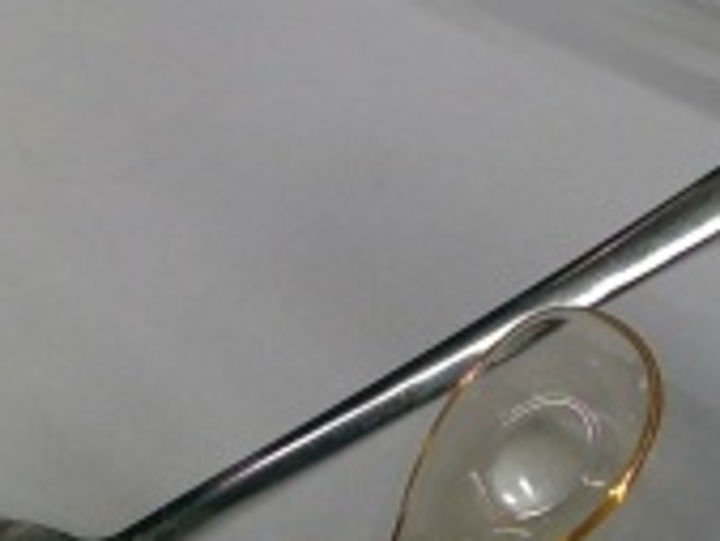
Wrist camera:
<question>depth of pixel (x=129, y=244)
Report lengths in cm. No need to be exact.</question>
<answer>~17 centimeters</answer>
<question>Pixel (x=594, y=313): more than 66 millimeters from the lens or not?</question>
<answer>yes</answer>
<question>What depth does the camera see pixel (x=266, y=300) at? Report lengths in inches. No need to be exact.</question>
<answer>~6 inches</answer>
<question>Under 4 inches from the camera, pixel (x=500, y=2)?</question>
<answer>no</answer>
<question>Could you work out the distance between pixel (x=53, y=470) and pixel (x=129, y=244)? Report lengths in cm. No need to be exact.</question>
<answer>~4 centimeters</answer>
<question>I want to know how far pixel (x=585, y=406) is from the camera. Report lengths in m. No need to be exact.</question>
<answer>~0.14 meters</answer>
